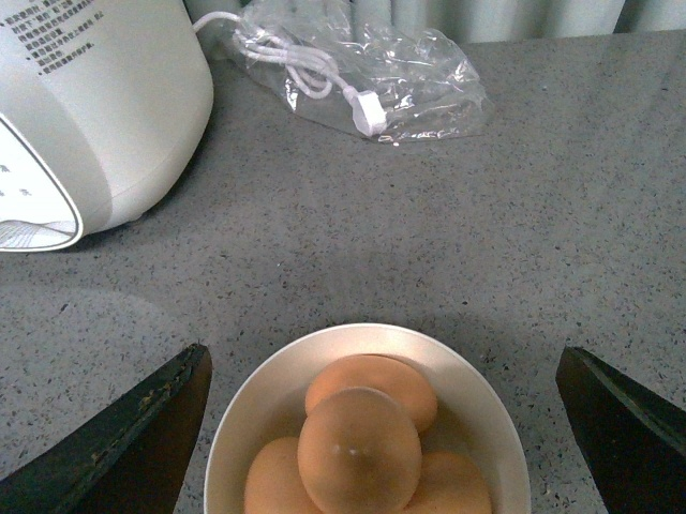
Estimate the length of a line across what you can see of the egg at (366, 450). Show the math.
True size ≈ 4.1 cm
Edge pixels: (298, 450), (420, 450)
Size in the image = 420 - 298 = 122 px
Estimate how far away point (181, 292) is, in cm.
26.9
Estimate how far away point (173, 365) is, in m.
0.087
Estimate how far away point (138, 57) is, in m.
0.247
